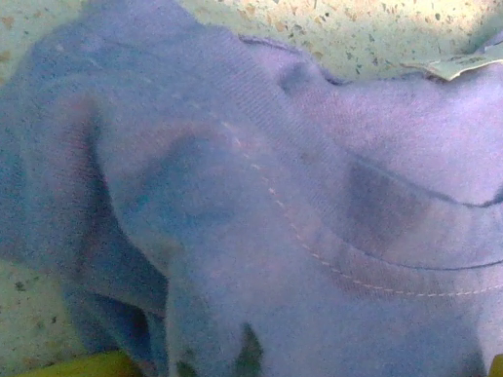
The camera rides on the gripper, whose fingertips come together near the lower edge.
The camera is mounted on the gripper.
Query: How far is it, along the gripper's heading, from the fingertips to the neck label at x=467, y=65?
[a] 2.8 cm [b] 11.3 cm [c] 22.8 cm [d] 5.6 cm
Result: d
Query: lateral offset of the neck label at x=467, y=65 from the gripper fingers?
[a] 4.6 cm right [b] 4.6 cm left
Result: a
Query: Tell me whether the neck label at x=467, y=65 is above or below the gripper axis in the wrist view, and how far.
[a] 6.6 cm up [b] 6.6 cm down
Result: a
